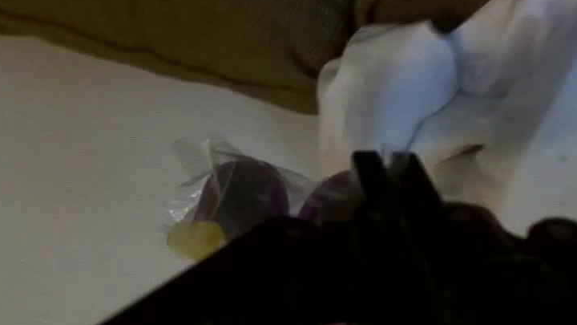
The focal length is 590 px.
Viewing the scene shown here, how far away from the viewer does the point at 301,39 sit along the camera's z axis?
0.39 m

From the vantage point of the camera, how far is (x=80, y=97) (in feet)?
2.00

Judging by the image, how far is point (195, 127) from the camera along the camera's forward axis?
0.60 metres

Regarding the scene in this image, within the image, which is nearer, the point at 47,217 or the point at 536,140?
the point at 536,140

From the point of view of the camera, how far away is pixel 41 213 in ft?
2.07

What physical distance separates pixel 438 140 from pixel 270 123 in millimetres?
291

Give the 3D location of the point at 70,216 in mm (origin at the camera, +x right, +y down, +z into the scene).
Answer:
(-233, 57, 629)

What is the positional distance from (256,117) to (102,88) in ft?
0.54

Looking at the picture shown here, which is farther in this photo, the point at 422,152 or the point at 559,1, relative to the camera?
the point at 422,152

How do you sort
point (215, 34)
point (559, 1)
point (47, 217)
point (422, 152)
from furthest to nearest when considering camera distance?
point (47, 217) > point (215, 34) > point (422, 152) > point (559, 1)

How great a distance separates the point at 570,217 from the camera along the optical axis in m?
0.28

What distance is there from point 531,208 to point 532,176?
0.60 inches

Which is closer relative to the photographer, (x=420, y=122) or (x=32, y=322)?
(x=420, y=122)

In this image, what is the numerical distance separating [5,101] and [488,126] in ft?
1.70

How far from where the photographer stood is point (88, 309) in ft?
2.11

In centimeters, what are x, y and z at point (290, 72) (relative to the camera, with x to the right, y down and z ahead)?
(0.1, -6.5, 42.2)

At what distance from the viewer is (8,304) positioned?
0.65m

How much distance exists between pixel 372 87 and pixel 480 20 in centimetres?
6.8

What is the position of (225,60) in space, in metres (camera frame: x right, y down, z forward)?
(-0.048, -0.078, 0.443)

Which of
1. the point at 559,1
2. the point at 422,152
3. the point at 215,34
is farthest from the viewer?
the point at 215,34

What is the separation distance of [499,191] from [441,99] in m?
0.07

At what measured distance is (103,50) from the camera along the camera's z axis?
1.665ft

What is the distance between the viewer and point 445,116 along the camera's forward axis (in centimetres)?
32.3
